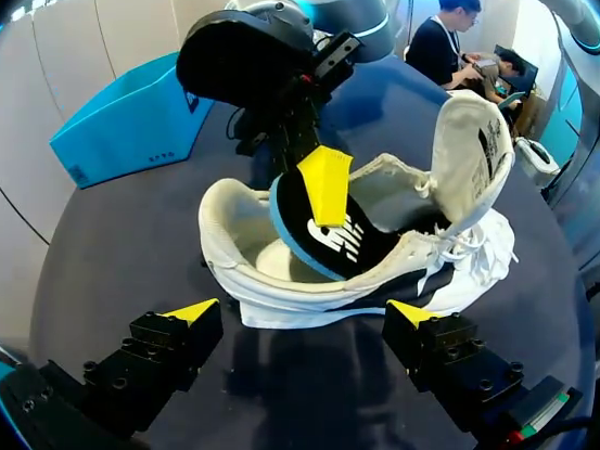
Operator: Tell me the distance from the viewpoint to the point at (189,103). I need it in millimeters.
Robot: 323 millimeters
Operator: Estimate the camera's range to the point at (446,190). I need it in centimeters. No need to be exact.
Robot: 13 centimeters
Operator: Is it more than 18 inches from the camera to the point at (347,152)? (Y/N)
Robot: N
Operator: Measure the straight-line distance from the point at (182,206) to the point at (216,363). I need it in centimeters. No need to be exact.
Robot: 20 centimeters
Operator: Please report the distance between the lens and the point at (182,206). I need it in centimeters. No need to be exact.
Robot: 27 centimeters
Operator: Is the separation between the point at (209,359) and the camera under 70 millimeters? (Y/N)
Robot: N
